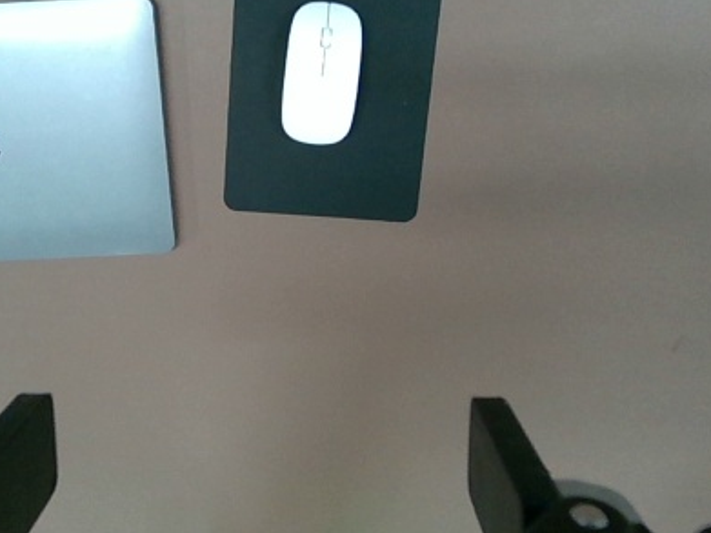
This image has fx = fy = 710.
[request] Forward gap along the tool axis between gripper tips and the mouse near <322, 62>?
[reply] Roughly 39.7 cm ahead of the tips.
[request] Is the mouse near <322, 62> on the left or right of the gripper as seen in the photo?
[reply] Pretty sure it's right.
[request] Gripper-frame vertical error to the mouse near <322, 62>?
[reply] It's 10.8 cm up.
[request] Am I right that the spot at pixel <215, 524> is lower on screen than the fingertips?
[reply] Yes.
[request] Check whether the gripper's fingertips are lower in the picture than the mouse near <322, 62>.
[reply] Yes.
